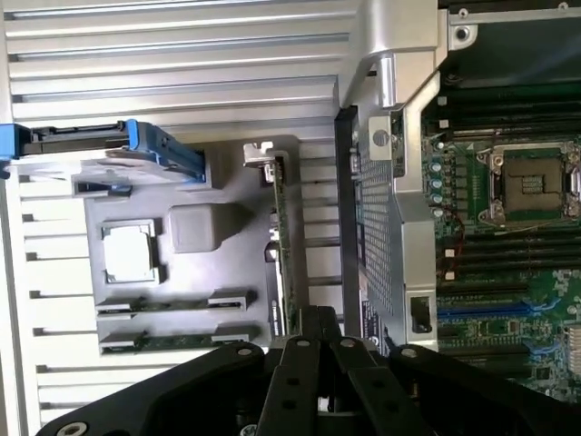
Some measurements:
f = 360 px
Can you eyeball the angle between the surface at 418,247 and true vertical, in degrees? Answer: 88 degrees
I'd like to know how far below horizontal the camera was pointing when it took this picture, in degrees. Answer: 87 degrees
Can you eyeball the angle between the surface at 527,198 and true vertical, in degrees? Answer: 90 degrees
